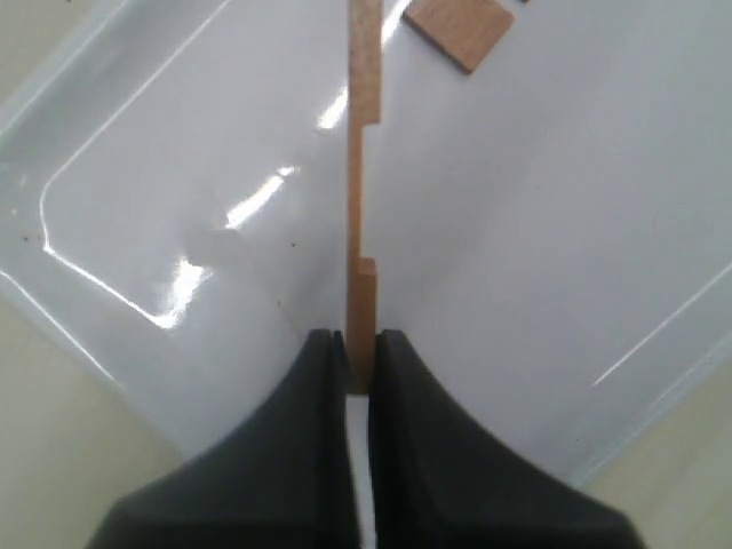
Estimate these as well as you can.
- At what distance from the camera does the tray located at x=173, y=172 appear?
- About 162 mm.
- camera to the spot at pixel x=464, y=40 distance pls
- The camera is 157 mm from the spot at pixel x=464, y=40.
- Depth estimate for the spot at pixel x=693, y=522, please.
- Estimated at 186 mm.
